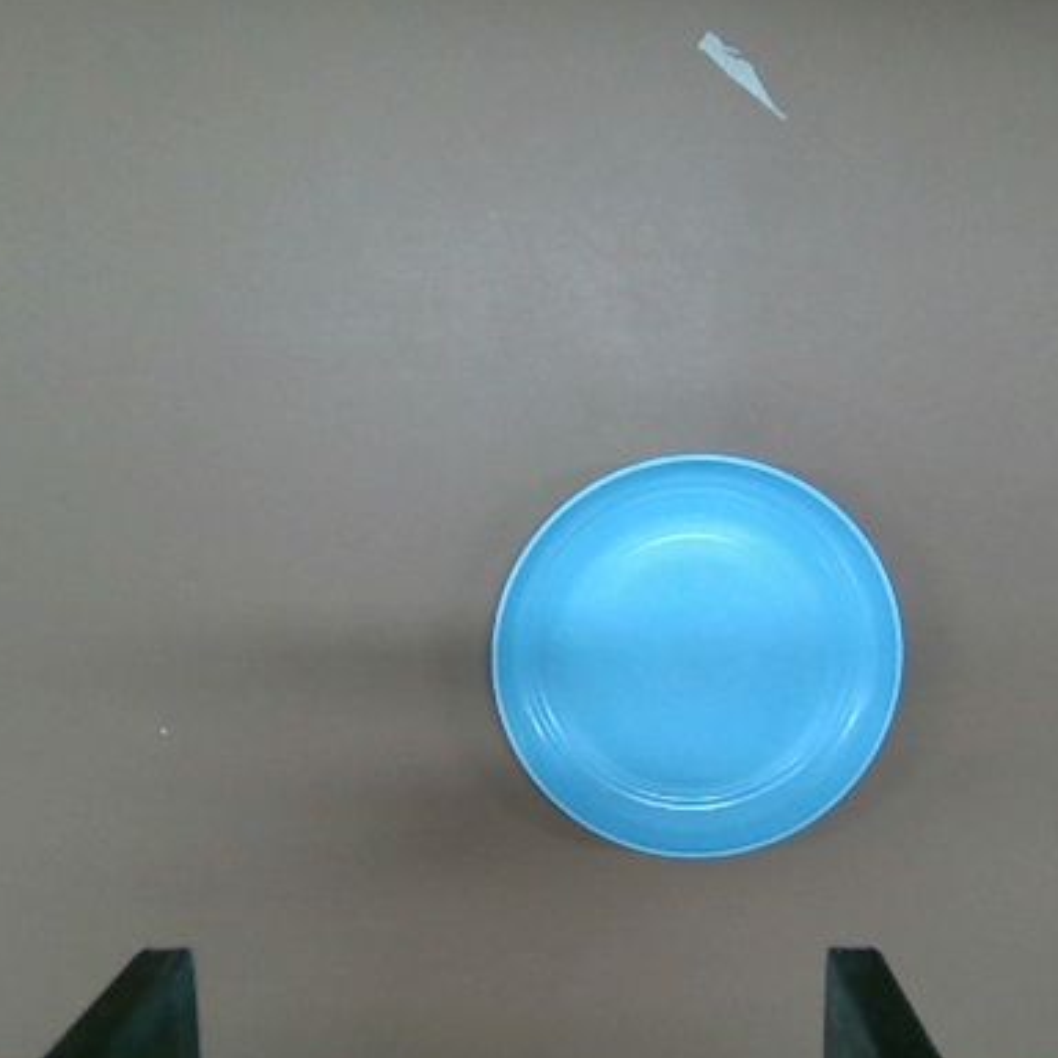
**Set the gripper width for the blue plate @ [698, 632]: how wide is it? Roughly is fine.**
20 centimeters.

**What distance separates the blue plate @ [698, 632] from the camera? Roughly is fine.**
53 centimeters.

